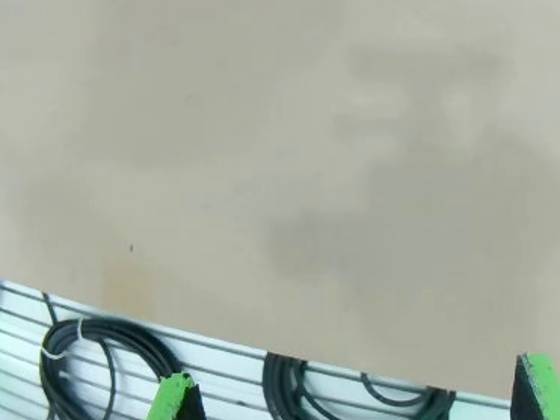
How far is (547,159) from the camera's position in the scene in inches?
11.21

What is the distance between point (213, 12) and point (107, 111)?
0.09 meters

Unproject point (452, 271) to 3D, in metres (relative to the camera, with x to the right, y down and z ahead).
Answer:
(0.102, 0.036, 0.313)

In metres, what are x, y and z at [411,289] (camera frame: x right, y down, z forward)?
(0.079, 0.048, 0.322)

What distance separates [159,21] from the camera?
1.065 feet

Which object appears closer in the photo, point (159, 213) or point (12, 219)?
point (159, 213)

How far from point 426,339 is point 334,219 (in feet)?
0.31

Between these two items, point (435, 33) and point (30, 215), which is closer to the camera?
point (435, 33)

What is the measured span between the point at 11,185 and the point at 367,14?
27.8 centimetres

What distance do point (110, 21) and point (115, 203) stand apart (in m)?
0.12

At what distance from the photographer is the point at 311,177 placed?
322 mm

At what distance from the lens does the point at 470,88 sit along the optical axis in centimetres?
28.8

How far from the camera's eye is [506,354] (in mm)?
315

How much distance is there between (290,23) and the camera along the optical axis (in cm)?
30.6

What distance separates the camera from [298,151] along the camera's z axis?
321 mm

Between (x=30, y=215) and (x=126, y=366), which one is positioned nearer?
(x=30, y=215)

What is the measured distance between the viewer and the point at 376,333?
33.3 centimetres

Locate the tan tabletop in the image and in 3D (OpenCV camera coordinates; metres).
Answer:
(350, 105), at (0.039, -0.060, 0.307)
